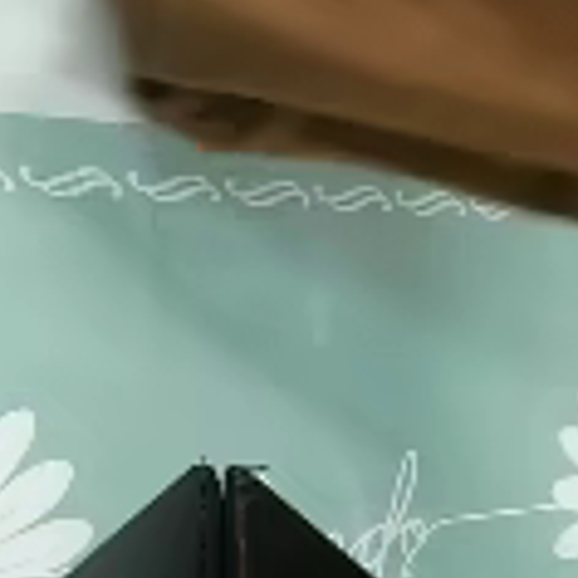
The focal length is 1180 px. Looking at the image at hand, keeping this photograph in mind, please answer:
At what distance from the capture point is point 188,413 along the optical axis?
1.186 ft

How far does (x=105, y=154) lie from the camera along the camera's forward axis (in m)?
0.350

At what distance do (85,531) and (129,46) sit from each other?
0.146m

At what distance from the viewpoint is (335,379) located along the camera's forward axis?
0.394 metres

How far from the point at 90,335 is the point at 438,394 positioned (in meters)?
0.136

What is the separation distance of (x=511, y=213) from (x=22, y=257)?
195 millimetres

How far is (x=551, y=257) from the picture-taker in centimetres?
45.5

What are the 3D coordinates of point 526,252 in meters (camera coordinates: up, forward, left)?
(0.014, 0.447, -0.089)

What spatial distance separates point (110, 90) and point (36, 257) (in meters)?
0.056

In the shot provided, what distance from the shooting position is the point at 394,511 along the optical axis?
1.330 ft

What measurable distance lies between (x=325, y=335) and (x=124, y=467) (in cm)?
8.5

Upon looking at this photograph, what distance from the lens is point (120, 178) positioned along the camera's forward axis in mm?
353

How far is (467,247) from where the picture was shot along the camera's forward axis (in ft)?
1.414

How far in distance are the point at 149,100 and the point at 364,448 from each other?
0.137 meters

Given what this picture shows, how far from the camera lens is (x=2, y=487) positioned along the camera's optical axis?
32.6cm

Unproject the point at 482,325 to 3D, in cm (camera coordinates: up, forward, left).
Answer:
(-1.3, 43.3, -7.0)

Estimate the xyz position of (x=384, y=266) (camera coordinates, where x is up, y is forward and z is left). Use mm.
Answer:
(8, 409, -33)

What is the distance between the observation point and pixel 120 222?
352mm
